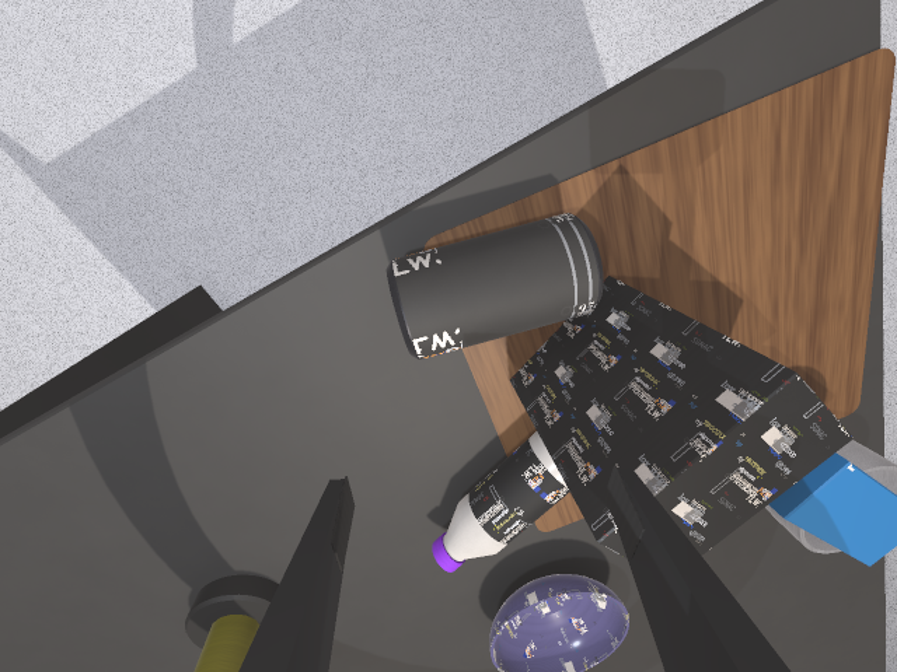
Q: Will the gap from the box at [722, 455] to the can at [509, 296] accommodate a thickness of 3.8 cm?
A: no
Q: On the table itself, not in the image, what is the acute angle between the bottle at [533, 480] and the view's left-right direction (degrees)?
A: 47
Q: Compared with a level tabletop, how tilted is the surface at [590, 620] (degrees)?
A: 40
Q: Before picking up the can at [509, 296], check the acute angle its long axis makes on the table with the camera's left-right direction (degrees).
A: 13
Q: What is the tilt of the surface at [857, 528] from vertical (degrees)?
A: 90
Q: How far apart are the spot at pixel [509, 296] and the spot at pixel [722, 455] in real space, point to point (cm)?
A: 12.4
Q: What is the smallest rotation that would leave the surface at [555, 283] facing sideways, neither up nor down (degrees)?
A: 83
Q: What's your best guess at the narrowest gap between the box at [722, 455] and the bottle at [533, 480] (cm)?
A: 1.4
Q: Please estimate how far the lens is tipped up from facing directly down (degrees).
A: 25
